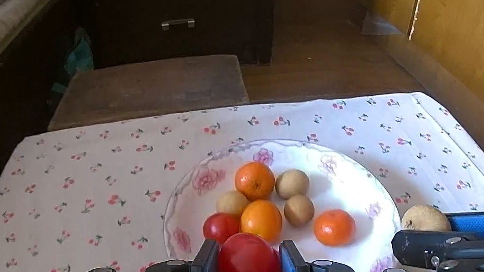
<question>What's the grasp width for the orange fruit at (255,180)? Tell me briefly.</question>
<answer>The orange fruit at (255,180) is approximately 3.4 cm in width.</answer>
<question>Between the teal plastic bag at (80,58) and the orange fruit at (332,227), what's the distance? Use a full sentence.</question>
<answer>Between the teal plastic bag at (80,58) and the orange fruit at (332,227), the distance is 79.8 cm.</answer>
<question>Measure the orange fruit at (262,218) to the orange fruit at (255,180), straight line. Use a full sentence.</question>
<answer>The distance from the orange fruit at (262,218) to the orange fruit at (255,180) is 4.0 cm.</answer>
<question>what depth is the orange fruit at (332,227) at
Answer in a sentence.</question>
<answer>The camera's distance to the orange fruit at (332,227) comes out to 25.0 cm.</answer>
